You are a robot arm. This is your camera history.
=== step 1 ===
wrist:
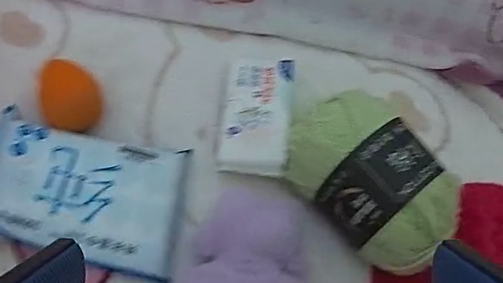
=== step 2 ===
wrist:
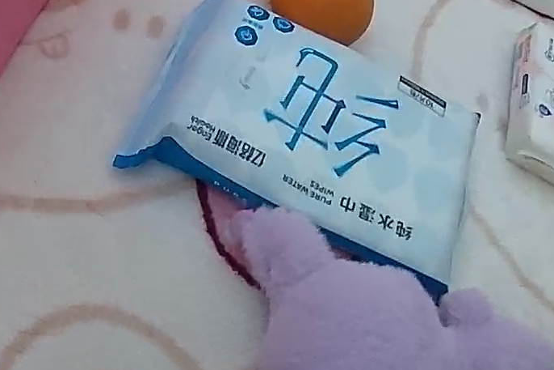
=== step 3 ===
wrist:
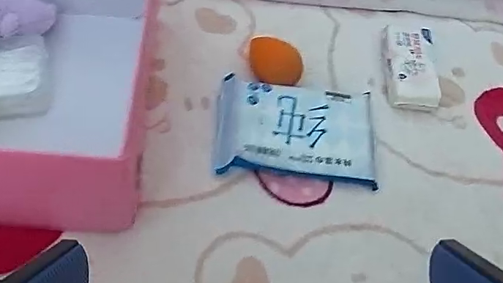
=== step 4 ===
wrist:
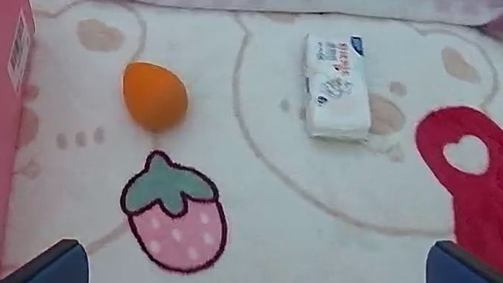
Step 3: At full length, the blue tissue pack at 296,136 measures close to 4.9 inches.
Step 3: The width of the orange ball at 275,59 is 1.8 inches.
